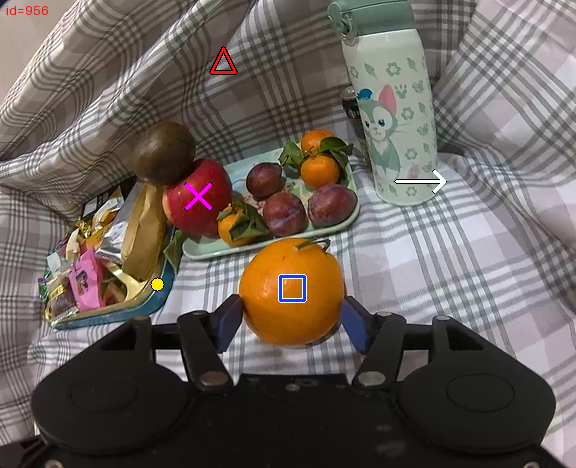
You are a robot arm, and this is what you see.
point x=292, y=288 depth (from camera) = 12.9 cm.
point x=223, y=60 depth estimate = 21.2 cm.
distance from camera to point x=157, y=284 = 23.9 cm.
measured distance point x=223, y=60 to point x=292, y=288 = 22.3 cm.
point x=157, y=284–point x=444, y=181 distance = 30.1 cm.
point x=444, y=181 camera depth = 23.0 cm.
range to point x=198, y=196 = 23.2 cm.
